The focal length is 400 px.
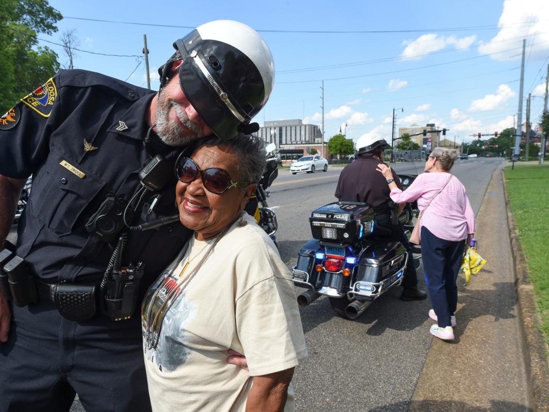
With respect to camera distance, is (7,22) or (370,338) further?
(7,22)

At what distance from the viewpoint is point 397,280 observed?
13.9 feet

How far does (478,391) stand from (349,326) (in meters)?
1.31

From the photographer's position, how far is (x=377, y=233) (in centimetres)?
447

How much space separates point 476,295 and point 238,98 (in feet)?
15.1

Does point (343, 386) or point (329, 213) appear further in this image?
point (329, 213)

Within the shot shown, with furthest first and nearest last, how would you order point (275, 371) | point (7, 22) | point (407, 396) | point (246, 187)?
point (7, 22)
point (407, 396)
point (246, 187)
point (275, 371)

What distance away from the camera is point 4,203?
1583 mm

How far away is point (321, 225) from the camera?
4.10 meters

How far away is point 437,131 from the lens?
38339 millimetres

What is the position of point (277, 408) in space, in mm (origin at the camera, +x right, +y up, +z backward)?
(8, -648, -1268)

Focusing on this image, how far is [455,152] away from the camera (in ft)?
13.0

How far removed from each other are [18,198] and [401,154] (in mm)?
4577

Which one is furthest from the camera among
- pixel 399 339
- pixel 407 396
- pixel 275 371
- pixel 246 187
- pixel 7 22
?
pixel 7 22

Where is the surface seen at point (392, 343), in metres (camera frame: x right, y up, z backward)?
(1.07, -1.26, -3.66)

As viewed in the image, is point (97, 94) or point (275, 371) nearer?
point (275, 371)

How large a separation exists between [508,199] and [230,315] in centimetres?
1469

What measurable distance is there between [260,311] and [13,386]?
41.7 inches

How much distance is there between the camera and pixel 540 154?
47450mm

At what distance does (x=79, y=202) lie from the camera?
147cm

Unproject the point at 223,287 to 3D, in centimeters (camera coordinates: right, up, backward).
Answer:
(-16, -26, -127)

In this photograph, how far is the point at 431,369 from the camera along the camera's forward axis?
3211mm

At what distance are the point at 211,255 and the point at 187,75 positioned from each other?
2.15 feet
